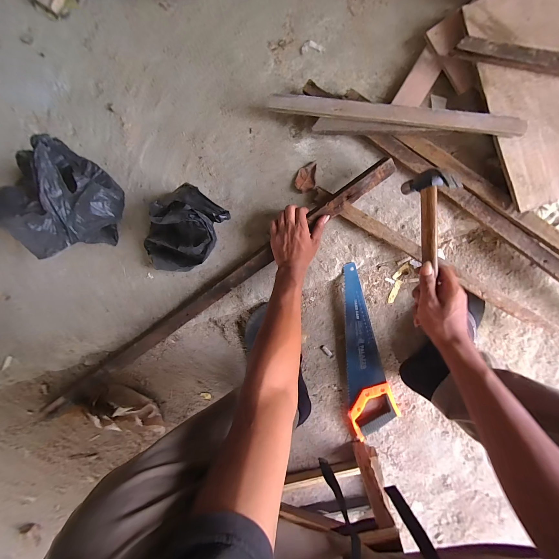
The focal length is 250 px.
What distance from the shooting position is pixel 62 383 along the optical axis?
64.9 centimetres

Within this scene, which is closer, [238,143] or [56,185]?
[56,185]

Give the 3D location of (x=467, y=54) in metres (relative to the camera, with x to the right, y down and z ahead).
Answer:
(0.332, -0.398, 0.437)

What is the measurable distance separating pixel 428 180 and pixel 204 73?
500mm

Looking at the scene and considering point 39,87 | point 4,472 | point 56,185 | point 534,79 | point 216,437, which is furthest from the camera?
point 4,472

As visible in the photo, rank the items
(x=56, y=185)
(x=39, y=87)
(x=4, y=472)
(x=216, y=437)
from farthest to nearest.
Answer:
(x=4, y=472) → (x=39, y=87) → (x=56, y=185) → (x=216, y=437)

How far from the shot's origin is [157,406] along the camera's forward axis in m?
0.642

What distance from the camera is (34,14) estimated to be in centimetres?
52.3

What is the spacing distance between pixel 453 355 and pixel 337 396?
0.349 metres

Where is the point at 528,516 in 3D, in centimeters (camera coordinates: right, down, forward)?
(28.2, 26.8, 28.0)

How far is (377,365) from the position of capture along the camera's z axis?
0.600 m

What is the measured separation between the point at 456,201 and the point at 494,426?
408 millimetres

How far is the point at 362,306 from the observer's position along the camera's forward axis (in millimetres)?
576

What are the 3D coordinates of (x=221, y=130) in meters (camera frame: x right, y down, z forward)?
(-0.125, -0.323, 0.538)

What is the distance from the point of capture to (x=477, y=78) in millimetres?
457

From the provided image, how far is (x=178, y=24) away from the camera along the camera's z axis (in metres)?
0.518

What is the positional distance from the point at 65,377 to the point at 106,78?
0.719 m

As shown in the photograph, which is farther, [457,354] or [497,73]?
[497,73]

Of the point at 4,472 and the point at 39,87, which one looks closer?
the point at 39,87

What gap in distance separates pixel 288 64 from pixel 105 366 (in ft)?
2.684

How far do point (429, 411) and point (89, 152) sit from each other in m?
1.017

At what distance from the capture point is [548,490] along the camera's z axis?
0.875ft

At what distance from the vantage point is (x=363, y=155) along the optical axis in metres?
0.527
